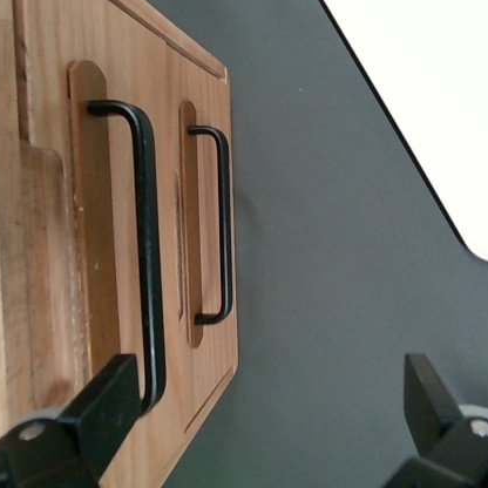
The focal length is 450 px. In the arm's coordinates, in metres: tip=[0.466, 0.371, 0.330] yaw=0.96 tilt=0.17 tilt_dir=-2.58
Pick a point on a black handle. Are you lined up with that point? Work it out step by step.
Black handle: at (142, 133)
Going straight down, the gripper lands at: (336, 235)
Error right in the picture ≈ -0.075 m
Error up in the picture ≈ 0.087 m
Picture right, in the arm's axes = (cos(yaw), sin(yaw)) = (cos(0.96), sin(0.96)) = (0.574, 0.819)
Picture up, in the arm's axes = (-sin(yaw), cos(yaw)) = (-0.819, 0.574)
Move = error right × picture right + error up × picture up = -0.075 × (0.574, 0.819) + 0.087 × (-0.819, 0.574) = (-0.114, -0.011) m
Goal = tip + move = (0.466, 0.371) + (-0.114, -0.011) = (0.352, 0.360) m
Length of the move = √((-0.114)² + (-0.011)²) = 0.115 m
Lined up (within 0.02 m)? 0.115 ≥ 0.02, so no
